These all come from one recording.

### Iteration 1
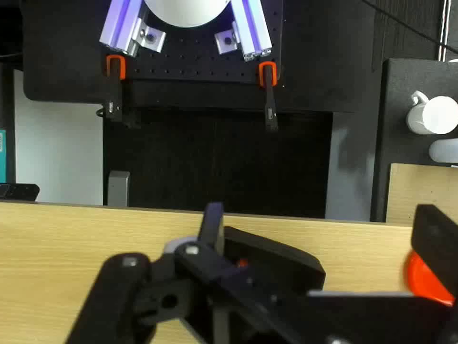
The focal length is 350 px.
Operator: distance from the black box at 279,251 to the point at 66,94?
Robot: 44.8 centimetres

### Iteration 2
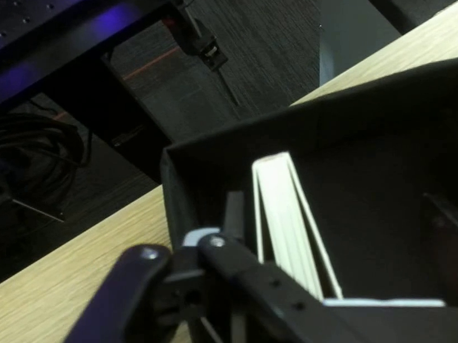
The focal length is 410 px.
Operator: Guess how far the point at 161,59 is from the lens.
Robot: 123.0 centimetres
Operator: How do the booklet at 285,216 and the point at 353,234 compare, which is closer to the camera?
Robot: the booklet at 285,216
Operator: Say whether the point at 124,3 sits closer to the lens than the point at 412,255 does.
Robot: no
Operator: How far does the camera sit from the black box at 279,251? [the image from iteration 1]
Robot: 51.0 centimetres
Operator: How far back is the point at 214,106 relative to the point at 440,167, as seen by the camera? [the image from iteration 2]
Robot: 92.7 centimetres
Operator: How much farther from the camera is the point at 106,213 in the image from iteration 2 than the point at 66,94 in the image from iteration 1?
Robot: 47.0 centimetres
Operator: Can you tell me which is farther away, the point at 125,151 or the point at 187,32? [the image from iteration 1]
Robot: the point at 125,151
